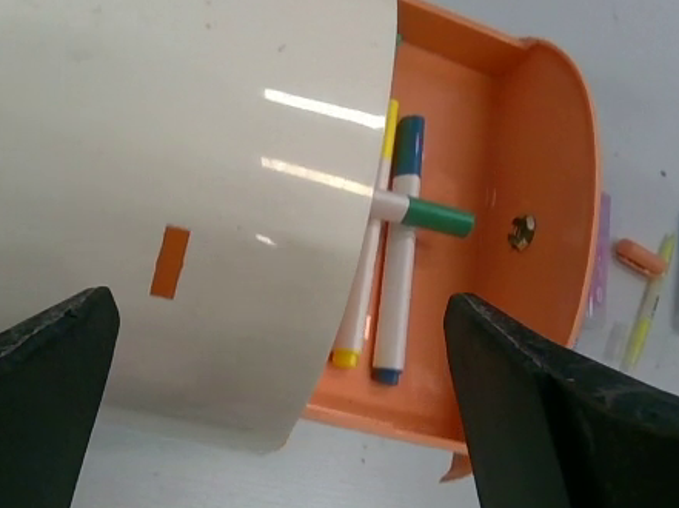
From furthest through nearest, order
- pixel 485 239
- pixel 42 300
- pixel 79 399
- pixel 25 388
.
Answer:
pixel 485 239
pixel 42 300
pixel 79 399
pixel 25 388

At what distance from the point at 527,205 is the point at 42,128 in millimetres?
198

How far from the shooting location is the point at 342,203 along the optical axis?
7.44 inches

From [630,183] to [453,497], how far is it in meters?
0.328

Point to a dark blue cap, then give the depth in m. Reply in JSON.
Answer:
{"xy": [410, 145], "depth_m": 0.280}

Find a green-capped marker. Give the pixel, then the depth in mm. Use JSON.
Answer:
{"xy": [431, 216], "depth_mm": 259}

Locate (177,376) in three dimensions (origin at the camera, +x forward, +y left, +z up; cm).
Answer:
(19.6, 5.3, -4.0)

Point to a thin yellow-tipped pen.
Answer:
(365, 264)

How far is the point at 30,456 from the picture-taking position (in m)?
0.102

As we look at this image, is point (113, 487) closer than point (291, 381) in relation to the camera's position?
No

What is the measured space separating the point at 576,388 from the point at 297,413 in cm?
13.7

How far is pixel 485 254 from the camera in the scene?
0.287 metres

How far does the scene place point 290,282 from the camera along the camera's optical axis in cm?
18.7

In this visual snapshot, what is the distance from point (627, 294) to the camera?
546mm

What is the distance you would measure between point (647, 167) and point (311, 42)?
488 mm

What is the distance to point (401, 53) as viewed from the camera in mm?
297

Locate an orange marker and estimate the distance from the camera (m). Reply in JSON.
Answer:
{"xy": [639, 256], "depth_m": 0.540}

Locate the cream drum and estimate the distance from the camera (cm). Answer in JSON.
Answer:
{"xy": [80, 156], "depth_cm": 16.8}

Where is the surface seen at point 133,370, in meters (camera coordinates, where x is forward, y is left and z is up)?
(0.193, 0.067, -0.038)

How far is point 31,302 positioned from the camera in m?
0.175

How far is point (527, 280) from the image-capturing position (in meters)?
0.257

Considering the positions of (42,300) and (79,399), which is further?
(42,300)
